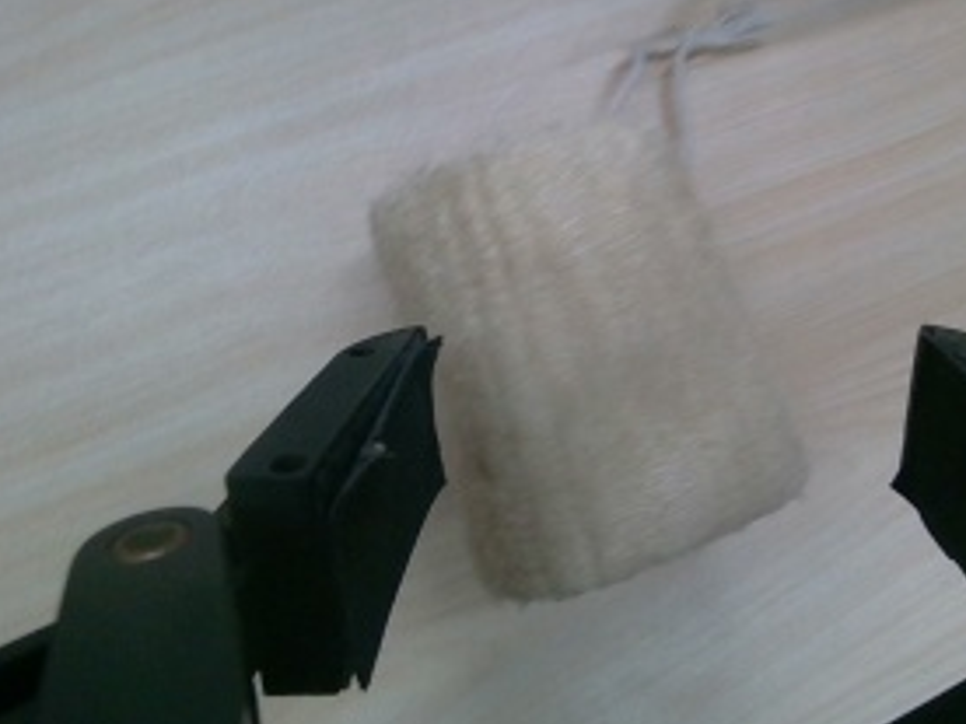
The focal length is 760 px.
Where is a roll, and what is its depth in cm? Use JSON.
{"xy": [593, 358], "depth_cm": 12.6}
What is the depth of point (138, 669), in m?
0.052
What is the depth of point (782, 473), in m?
0.136
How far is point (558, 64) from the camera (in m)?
0.180
